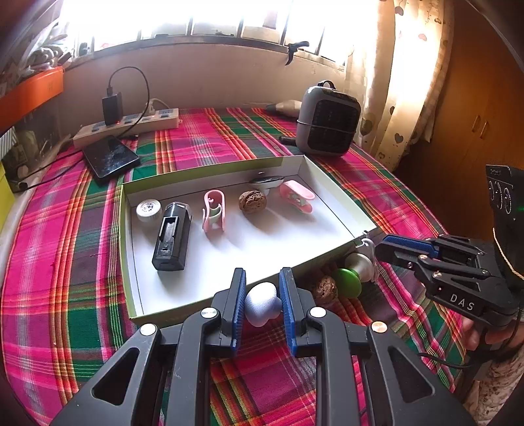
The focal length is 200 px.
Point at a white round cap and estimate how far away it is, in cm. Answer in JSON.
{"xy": [149, 210], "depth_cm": 17.7}
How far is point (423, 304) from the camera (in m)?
0.173
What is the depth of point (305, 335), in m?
0.069
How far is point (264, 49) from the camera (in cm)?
42.8
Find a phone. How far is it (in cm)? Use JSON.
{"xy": [111, 159], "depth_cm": 24.2}
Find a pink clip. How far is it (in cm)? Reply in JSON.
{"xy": [215, 210], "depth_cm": 20.0}
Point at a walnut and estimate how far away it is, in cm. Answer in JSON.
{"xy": [252, 202], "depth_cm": 20.7}
